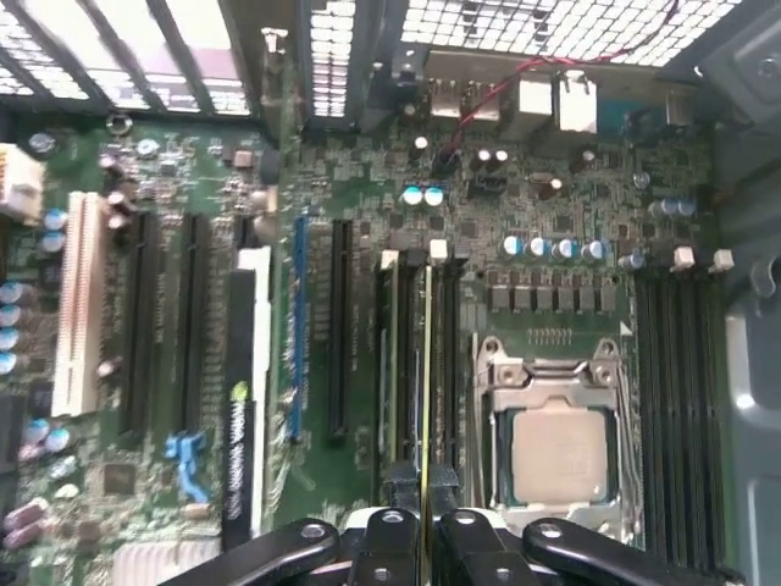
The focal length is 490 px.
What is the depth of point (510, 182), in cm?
22.6
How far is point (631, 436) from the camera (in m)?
0.218
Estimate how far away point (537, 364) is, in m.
0.214
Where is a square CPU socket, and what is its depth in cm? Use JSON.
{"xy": [559, 440], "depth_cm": 21.0}
